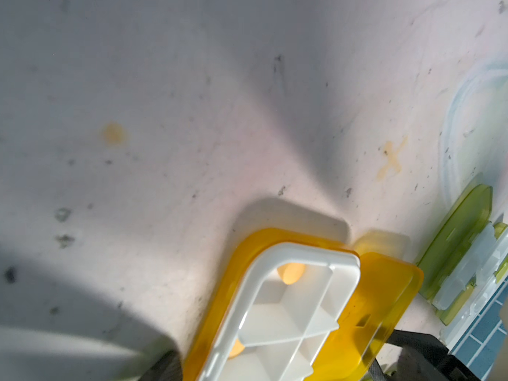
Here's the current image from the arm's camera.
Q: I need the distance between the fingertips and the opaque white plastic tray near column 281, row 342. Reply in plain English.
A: About 0.5 cm from the opaque white plastic tray near column 281, row 342.
